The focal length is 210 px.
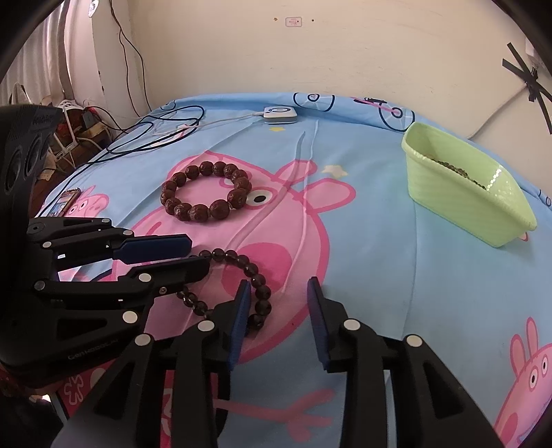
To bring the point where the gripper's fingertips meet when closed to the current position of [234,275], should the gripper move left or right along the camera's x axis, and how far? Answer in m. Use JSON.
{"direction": "left", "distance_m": 0.030}

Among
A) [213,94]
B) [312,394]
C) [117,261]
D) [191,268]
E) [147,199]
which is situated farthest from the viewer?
[213,94]

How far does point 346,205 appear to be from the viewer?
18.0 cm

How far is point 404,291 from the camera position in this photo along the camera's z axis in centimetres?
12.0

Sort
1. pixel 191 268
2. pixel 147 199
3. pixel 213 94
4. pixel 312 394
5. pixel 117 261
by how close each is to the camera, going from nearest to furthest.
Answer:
pixel 312 394
pixel 191 268
pixel 117 261
pixel 147 199
pixel 213 94

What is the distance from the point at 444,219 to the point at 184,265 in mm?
229

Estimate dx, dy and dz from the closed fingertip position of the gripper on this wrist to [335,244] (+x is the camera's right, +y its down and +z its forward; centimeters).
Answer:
(4.1, -3.0, 2.2)

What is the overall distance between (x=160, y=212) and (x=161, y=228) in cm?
2.6

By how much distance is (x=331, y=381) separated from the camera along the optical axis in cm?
8.9

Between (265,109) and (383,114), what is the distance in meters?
0.23

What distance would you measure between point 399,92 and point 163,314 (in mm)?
469

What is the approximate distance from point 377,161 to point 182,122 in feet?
1.36

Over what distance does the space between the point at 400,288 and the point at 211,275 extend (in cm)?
12.9

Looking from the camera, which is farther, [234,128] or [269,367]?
[234,128]

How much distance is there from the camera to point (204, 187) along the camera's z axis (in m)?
0.21

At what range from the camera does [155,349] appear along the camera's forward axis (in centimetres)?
6.1

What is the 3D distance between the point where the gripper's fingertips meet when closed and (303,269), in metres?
0.02

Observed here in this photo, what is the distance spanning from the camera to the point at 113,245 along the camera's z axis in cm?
10.7

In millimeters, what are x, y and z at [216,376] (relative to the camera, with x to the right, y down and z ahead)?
(-33, 76, 93)

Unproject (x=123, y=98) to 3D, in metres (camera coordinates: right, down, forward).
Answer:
(-0.519, -0.463, 0.453)

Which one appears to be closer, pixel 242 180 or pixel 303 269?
pixel 303 269

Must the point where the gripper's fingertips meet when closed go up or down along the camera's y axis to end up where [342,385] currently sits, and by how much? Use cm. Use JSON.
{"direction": "down", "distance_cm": 4.2}

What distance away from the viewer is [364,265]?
0.449 feet

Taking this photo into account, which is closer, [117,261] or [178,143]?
[117,261]

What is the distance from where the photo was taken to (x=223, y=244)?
157 millimetres

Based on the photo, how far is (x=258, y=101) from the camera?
1.275 ft

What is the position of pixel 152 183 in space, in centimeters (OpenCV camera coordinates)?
(-15.7, -6.5, 22.7)
